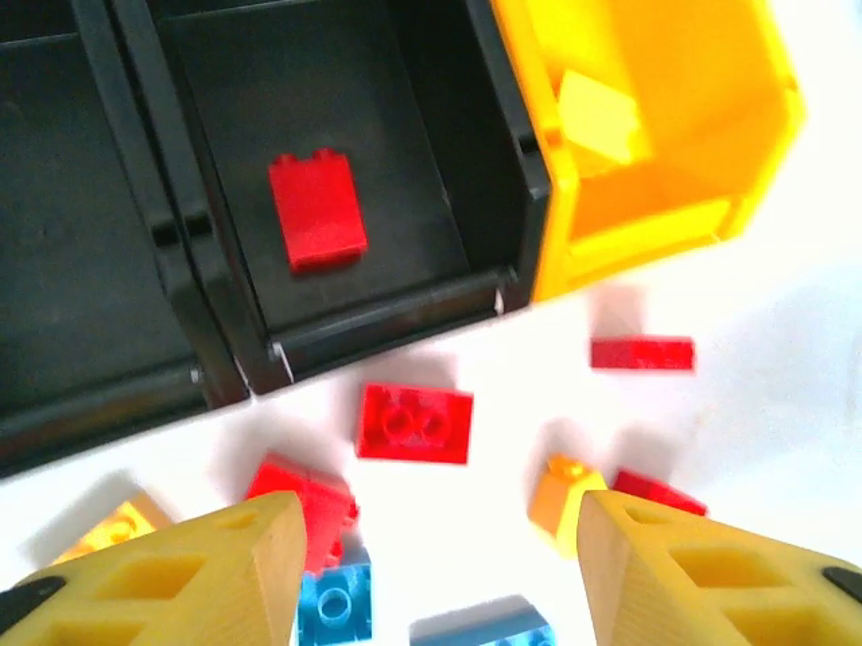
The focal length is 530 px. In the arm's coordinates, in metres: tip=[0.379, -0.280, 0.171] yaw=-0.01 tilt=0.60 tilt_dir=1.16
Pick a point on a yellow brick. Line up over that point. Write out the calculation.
Yellow brick: at (600, 121)
Going straight down, the gripper lands at: (358, 437)
Error right in the image ≈ 0.108 m
Error up in the image ≈ 0.139 m
Image right, in the arm's axes = (cos(yaw), sin(yaw)) = (cos(-0.01), sin(-0.01)) = (1.000, -0.010)
Image up, in the arm's axes = (-sin(yaw), cos(yaw)) = (0.010, 1.000)
Move = error right · image right + error up · image up = 0.108 · (1.000, -0.010) + 0.139 · (0.010, 1.000) = (0.109, 0.138) m
New position = tip + move = (0.379, -0.280) + (0.109, 0.138) = (0.488, -0.142) m
Length of the move = √(0.109² + 0.138²) = 0.176 m
Lined up before moving (within 0.02 m)? 0.176 ≥ 0.02, so no
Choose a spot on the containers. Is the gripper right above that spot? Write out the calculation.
Containers: at (418, 148)
Going straight down, the gripper lands at: (358, 437)
Error right in the image ≈ 0.031 m
Error up in the image ≈ 0.133 m
Image right, in the arm's axes = (cos(yaw), sin(yaw)) = (cos(-0.01), sin(-0.01)) = (1.000, -0.010)
Image up, in the arm's axes = (-sin(yaw), cos(yaw)) = (0.010, 1.000)
Move = error right · image right + error up · image up = 0.031 · (1.000, -0.010) + 0.133 · (0.010, 1.000) = (0.032, 0.133) m
New position = tip + move = (0.379, -0.280) + (0.032, 0.133) = (0.411, -0.147) m
Length of the move = √(0.032² + 0.133²) = 0.137 m
Lined up (within 0.02 m)? 0.137 ≥ 0.02, so no
